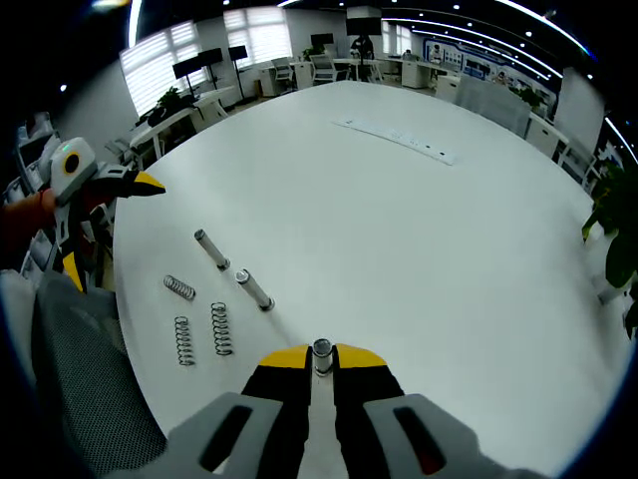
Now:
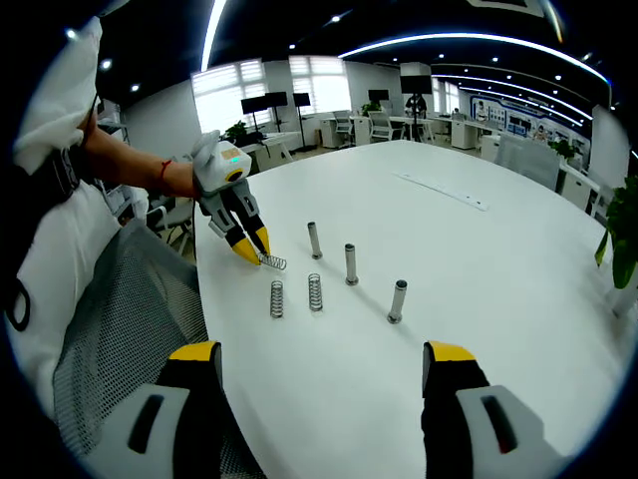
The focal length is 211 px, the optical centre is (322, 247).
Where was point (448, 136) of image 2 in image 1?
[398, 75]
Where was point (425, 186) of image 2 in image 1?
[370, 134]
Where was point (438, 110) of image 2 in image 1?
[387, 51]
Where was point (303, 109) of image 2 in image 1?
[240, 62]
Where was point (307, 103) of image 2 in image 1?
[244, 55]
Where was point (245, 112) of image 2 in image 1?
[178, 76]
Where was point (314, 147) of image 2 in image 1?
[255, 98]
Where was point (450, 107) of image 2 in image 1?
[401, 48]
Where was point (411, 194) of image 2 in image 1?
[351, 146]
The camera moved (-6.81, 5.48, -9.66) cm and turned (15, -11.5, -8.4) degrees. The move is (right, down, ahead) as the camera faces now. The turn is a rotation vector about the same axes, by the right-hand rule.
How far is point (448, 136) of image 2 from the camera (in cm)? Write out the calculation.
In image 1: (398, 75)
Lens distortion: too large to triangulate
Depth: about 501.1 cm
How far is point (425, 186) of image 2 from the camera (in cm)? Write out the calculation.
In image 1: (370, 134)
Lens distortion: too large to triangulate
Depth: about 51.4 cm
